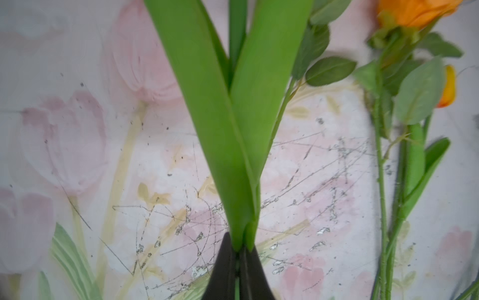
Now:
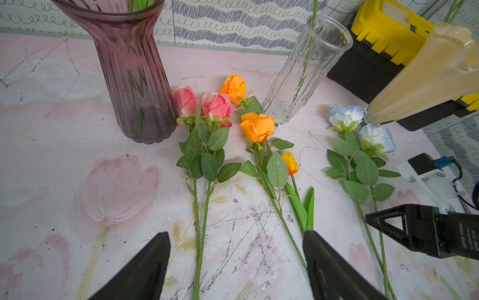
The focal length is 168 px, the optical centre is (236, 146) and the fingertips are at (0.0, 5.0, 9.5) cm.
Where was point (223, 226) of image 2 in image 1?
[292, 150]
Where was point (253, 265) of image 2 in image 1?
[317, 206]
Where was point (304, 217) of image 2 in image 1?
[417, 178]
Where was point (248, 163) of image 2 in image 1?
[373, 66]
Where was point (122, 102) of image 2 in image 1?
out of view
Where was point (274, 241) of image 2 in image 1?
[354, 190]
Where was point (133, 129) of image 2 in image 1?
out of view
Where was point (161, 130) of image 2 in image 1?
out of view
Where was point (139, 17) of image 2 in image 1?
out of view
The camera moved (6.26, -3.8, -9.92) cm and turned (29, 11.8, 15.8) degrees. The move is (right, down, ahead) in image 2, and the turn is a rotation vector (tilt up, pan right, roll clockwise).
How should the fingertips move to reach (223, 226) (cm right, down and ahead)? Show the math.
Same point in image 1: (292, 150)
Lens distortion: small
With the camera's turn undone = (292, 150) rotated by (-29, -11.8, -15.8) degrees = (271, 228)
Shift in x = 271 − 223 = 48 px
Pixels from centre = 271 − 236 = 35 px
Depth = (focal length × move right − pixels from centre × move ahead) / shift = (168 × 6.26 − 35 × (-9.92)) / 48 = (1051.68 − (-347.2)) / 48 = 1398.88 / 48 = 29.1 cm
Right of the camera ≈ -2.3 cm
Down from the camera ≈ 13.1 cm
From the fingertips = (right, down, depth) − fingertips = (-2.3, 13.1, 29.1) − (0.0, 5.0, 9.5) = (-2.3, 8.1, 19.6) cm
Is that point where the fingertips would close? no
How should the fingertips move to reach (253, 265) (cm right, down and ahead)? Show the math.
Same point in image 1: (317, 206)
Lens distortion: small
With the camera's turn undone = (317, 206) rotated by (-29, -11.8, -15.8) degrees = (326, 290)
Shift in x = 326 − 253 = 73 px
Pixels from centre = 326 − 236 = 90 px
Depth = (focal length × move right − pixels from centre × move ahead) / shift = (168 × 6.26 − 90 × (-9.92)) / 73 = (1051.68 − (-892.8)) / 73 = 1944.48 / 73 = 26.6 cm
Right of the camera ≈ 2.7 cm
Down from the camera ≈ 17.7 cm
From the fingertips = (right, down, depth) − fingertips = (2.7, 17.7, 26.6) − (0.0, 5.0, 9.5) = (2.7, 12.7, 17.1) cm
Is that point where the fingertips would close? no
